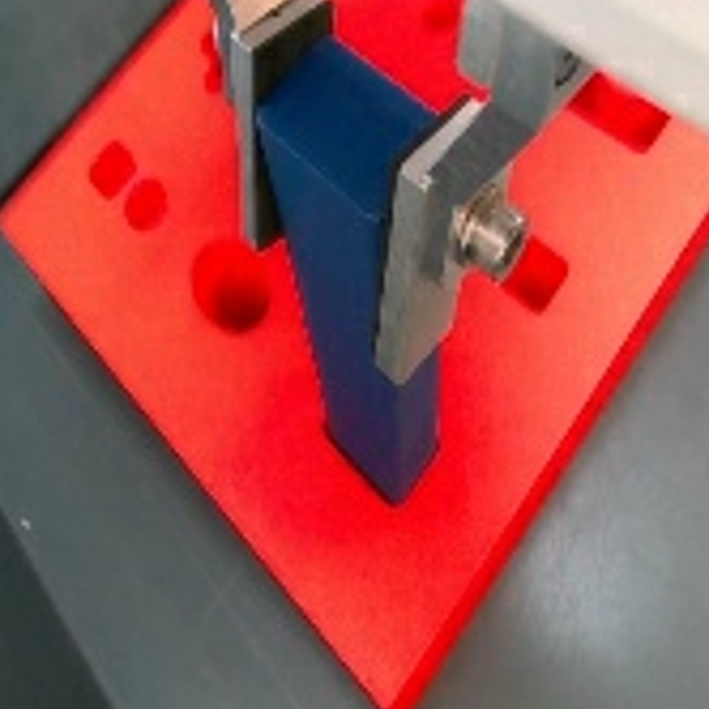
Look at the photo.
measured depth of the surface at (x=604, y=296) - 9.3 in
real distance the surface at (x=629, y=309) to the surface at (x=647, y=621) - 3.3 in
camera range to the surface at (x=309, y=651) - 9.9 in
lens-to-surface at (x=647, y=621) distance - 9.6 in
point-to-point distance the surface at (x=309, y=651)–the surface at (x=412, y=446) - 3.7 in
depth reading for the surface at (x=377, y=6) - 11.8 in
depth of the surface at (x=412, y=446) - 7.6 in
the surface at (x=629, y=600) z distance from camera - 9.7 in
